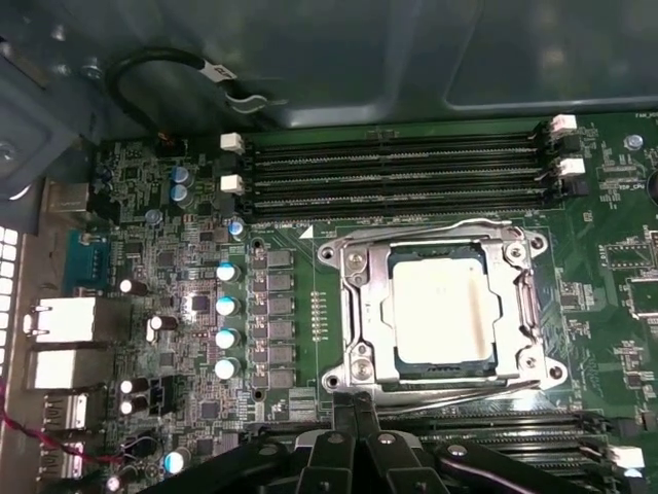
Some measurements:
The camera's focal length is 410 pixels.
Compute the depth of the silvery cpu cover seen at <355, 310> in camera coordinates. Use a full sentence.
In camera coordinates, the silvery cpu cover seen at <355, 310> has a depth of 6.9 inches.
How far is the spot at pixel <247, 306> located from the silvery cpu cover seen at <355, 310>? Use a full sentence.
The Euclidean distance from the spot at pixel <247, 306> to the silvery cpu cover seen at <355, 310> measures 1.9 inches.
Guess how far the spot at pixel <41, 341> is from the lens. Use a full sentence.
In camera coordinates, the spot at pixel <41, 341> has a depth of 6.0 inches.
Camera distance of the spot at pixel <28, 340>? Use a full sentence.
The distance from the camera to the spot at pixel <28, 340> is 6.0 inches.
